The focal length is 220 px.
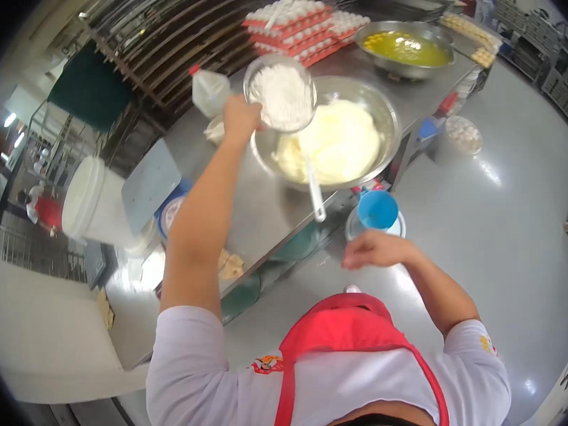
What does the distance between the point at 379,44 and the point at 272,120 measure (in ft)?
2.293

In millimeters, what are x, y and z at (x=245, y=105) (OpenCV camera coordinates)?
(-70, -194, 356)

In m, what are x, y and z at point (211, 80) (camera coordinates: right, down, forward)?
(-0.283, -0.501, 0.684)

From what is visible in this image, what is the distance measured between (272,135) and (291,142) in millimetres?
71

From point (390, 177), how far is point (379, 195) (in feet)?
1.700

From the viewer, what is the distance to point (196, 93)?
69.3 cm

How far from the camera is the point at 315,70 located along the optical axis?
2.818ft

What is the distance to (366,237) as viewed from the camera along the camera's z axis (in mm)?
373

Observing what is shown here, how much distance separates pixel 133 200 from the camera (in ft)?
1.752

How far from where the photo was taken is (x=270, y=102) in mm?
445

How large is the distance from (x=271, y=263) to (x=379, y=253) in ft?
2.964

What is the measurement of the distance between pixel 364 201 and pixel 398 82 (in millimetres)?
520

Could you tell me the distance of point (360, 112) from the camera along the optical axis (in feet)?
1.948

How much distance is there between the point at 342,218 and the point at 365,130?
0.786 metres

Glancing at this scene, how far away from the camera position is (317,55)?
809mm

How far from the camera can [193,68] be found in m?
0.634

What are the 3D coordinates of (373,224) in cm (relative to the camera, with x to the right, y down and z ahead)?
(35.8, 4.6, 82.0)

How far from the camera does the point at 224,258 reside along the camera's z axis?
62.8 cm
